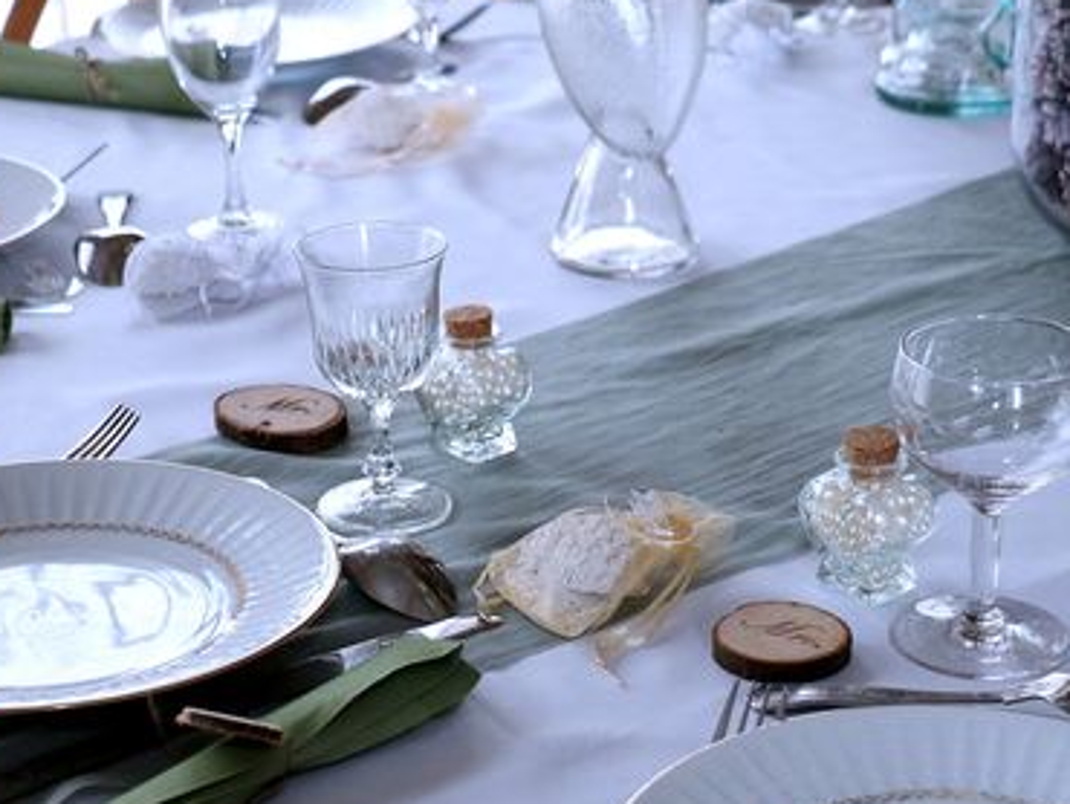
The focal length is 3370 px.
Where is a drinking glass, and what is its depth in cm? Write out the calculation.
Location: (993, 461)
Endpoints: (978, 678), (1002, 316)
Size in the image = √((1002 − 978)² + (678 − 316)²) = 363 px
True size ≈ 14.3 cm
Distance from the camera = focal length × true size / size in the image = 3370 × 14.3 / 363 = 132.8 cm
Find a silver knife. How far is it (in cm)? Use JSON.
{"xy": [148, 730], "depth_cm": 126.1}
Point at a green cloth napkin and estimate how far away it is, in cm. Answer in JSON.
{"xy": [241, 776], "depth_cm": 120.9}
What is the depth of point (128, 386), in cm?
158.8
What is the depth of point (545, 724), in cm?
128.0
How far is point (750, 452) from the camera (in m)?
1.52
